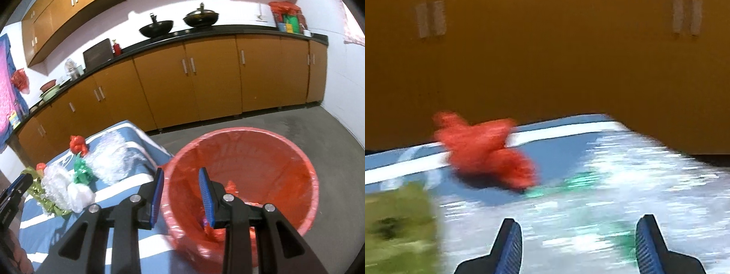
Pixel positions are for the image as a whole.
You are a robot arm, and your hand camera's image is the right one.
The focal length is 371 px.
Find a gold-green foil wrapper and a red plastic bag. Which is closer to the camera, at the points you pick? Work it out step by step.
Gold-green foil wrapper: at (383, 249), depth ≈ 15.8 cm
Red plastic bag: at (485, 149), depth ≈ 34.7 cm
Comparison: 15.8 < 34.7
Closer: gold-green foil wrapper
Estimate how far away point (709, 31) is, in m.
1.055
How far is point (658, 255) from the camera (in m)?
0.093
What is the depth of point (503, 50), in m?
1.089
